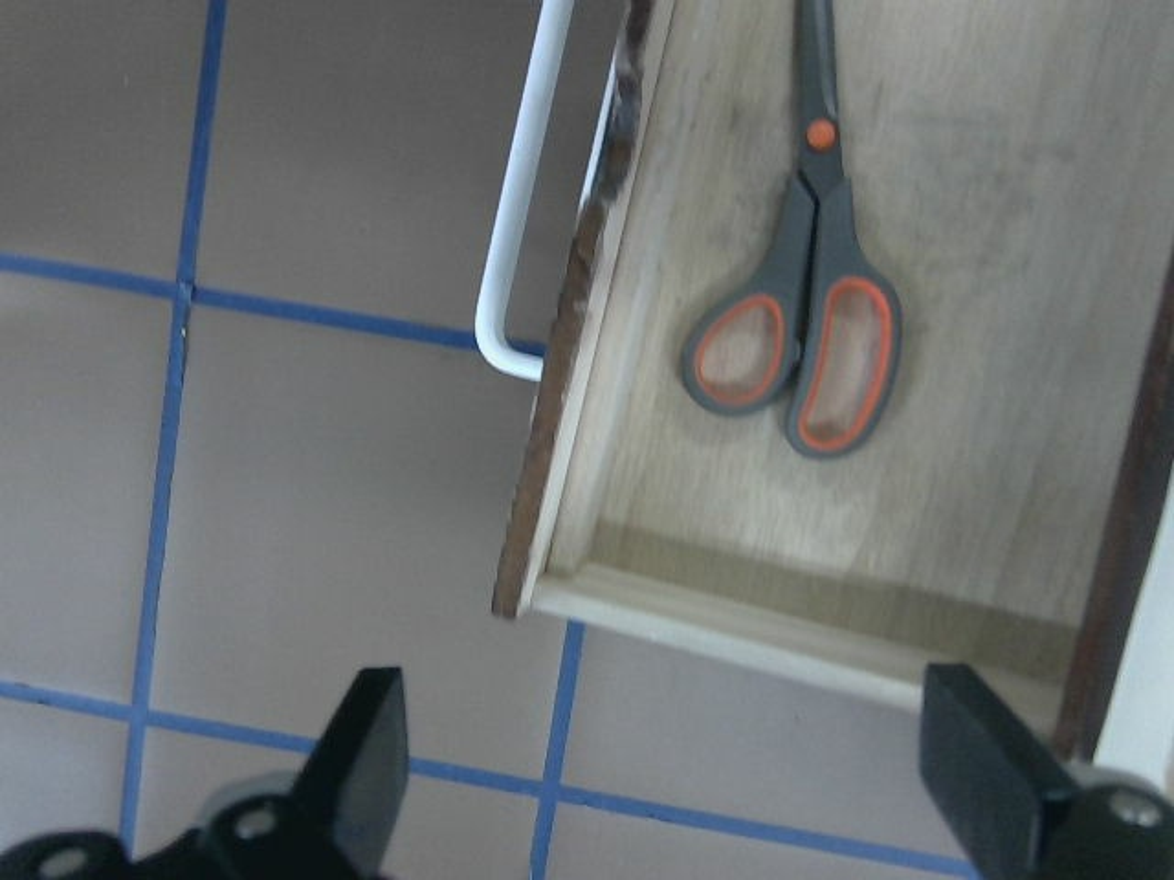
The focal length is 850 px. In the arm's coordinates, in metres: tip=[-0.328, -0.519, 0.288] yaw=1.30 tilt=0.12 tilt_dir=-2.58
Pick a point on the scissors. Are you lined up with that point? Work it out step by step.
Scissors: pixel (813, 316)
Where the gripper would land: (662, 586)
Gap right in the picture ~ 0.054 m
Gap up in the picture ~ 0.098 m
Picture right, in the arm's axes = (cos(yaw), sin(yaw)) = (cos(1.30), sin(1.30)) = (0.267, 0.964)
Picture up, in the arm's axes = (-sin(yaw), cos(yaw)) = (-0.964, 0.267)
Move = gap right * picture right + gap up * picture up = 0.054 * (0.267, 0.964) + 0.098 * (-0.964, 0.267) = (-0.080, 0.078) m
Goal = tip + move = (-0.328, -0.519) + (-0.080, 0.078) = (-0.408, -0.441) m
Length of the move = sqrt((-0.080)**2 + 0.078**2) = 0.112 m
Lined up (within 0.02 m)? 0.112 >= 0.02, so no
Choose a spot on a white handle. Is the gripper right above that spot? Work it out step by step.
White handle: pixel (499, 352)
Where the gripper would land: (662, 586)
Gap right in the picture ~ -0.057 m
Gap up in the picture ~ 0.085 m
Picture right, in the arm's axes = (cos(yaw), sin(yaw)) = (cos(1.30), sin(1.30)) = (0.267, 0.964)
Picture up, in the arm's axes = (-sin(yaw), cos(yaw)) = (-0.964, 0.267)
Move = gap right * picture right + gap up * picture up = -0.057 * (0.267, 0.964) + 0.085 * (-0.964, 0.267) = (-0.097, -0.032) m
Goal = tip + move = (-0.328, -0.519) + (-0.097, -0.032) = (-0.425, -0.551) m
Length of the move = sqrt((-0.097)**2 + (-0.032)**2) = 0.102 m
Lined up (within 0.02 m)? 0.102 >= 0.02, so no
